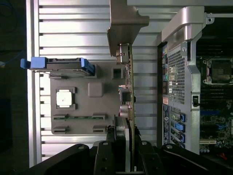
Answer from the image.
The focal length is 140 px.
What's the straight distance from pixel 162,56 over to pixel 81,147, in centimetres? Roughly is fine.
36 centimetres or so.
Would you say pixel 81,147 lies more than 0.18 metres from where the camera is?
No.
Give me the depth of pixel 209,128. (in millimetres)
It's 405 millimetres away.
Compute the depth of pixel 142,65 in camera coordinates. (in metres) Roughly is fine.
About 0.42 metres from the camera.
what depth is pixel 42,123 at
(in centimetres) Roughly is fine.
Somewhere near 42 centimetres.
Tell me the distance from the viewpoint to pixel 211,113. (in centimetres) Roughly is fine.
It's 40 centimetres away.
